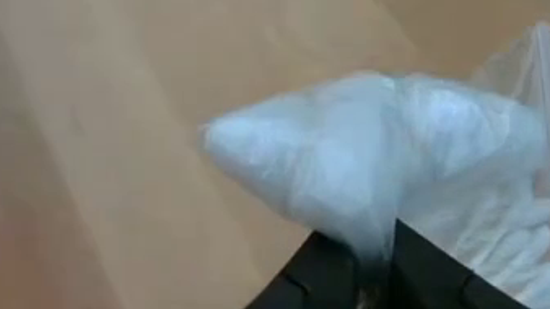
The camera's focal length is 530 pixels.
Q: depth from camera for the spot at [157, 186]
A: 19.2 cm
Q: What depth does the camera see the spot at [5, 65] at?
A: 21.5 cm
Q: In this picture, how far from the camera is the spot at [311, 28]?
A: 20.8 cm
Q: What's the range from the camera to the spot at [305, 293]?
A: 7.0 cm
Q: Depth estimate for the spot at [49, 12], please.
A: 22.2 cm
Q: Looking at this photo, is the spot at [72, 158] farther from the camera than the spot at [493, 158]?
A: yes
